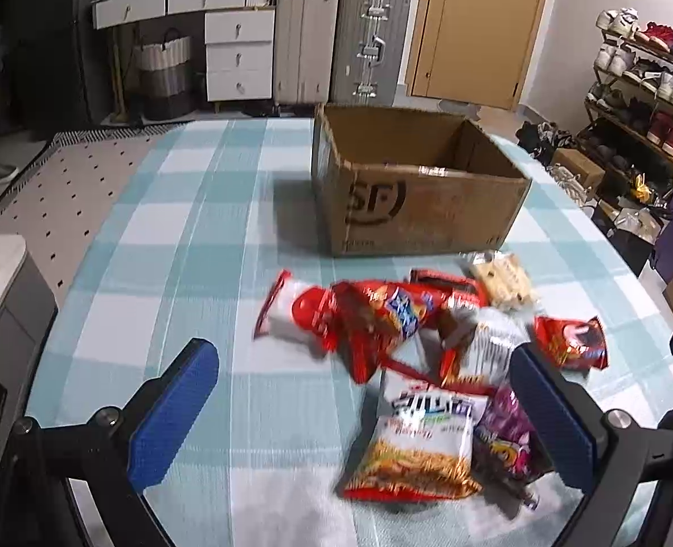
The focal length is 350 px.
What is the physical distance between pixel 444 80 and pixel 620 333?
2.748 metres

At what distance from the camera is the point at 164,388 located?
80 mm

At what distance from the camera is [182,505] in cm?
21.4

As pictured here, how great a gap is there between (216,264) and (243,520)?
281 millimetres

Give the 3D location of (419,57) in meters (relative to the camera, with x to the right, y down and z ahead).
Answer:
(0.629, -1.683, 2.318)

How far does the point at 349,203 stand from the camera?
364 mm

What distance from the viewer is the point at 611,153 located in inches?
58.70

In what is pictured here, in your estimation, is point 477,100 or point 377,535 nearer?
point 377,535

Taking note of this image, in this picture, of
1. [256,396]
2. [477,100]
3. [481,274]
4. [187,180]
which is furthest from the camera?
[477,100]

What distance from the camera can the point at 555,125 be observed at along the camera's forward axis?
6.907 feet

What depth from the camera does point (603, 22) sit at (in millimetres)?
1201

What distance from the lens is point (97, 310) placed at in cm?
33.0

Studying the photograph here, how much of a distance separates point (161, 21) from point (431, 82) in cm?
212.3

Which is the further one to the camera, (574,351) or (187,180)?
(187,180)

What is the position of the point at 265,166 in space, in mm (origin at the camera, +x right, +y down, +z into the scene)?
(-122, -177, 560)

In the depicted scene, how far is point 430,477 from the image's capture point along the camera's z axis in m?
0.210

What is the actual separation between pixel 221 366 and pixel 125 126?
2258 millimetres

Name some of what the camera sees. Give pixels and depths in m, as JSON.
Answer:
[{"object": "teal-and-white checked cloth table", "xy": [191, 203], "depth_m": 0.476}, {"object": "plain brown cardboard box", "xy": [419, 203], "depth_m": 0.375}]
